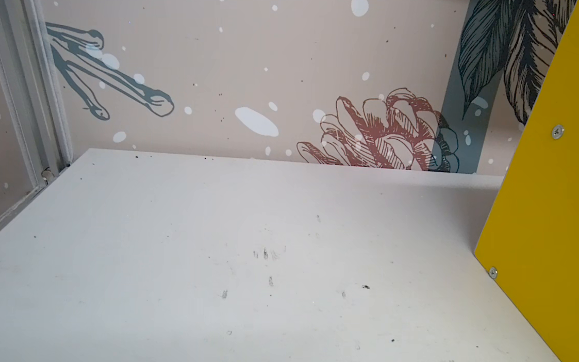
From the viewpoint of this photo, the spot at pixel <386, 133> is 539 mm away.
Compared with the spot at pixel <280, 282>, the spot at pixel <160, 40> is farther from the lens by 180 mm.
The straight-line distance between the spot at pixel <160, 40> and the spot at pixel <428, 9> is 355 mm.
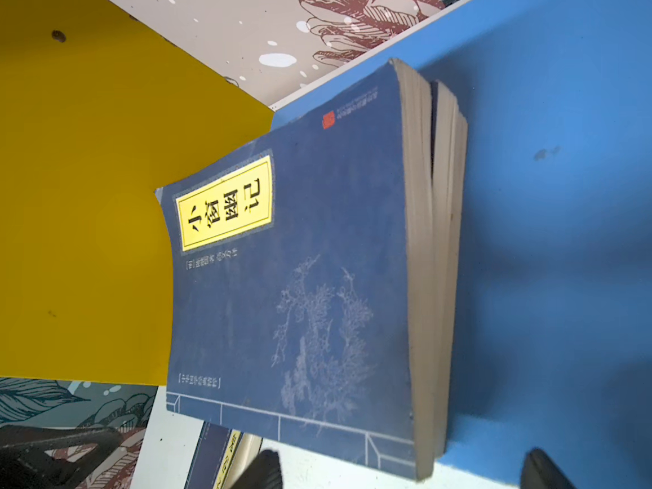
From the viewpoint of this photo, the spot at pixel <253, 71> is 669 mm away.
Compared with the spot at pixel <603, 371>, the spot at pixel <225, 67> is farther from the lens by 589 mm.
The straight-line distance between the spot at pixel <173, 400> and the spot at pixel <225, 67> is 577 mm.
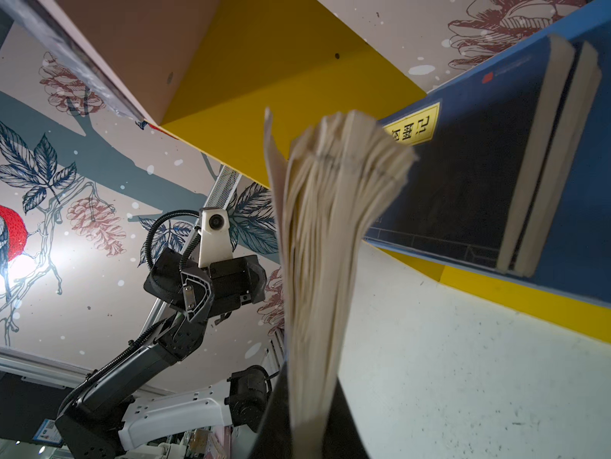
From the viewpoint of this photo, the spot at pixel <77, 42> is 127 mm away.
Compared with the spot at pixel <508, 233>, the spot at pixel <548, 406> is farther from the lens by 85 mm.
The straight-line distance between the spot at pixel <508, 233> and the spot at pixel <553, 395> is 190 mm.
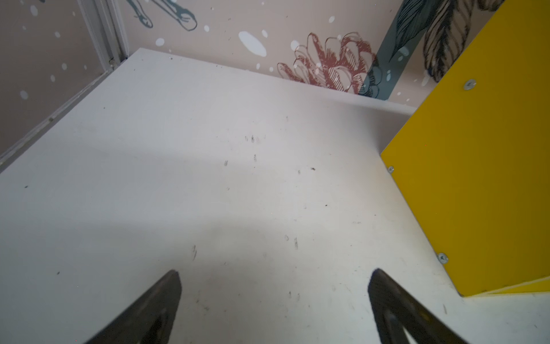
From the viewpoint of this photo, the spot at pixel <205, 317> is 148 mm away.
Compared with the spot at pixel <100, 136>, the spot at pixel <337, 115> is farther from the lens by 161 mm.
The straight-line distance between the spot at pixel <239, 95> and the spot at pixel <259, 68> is 123 mm.
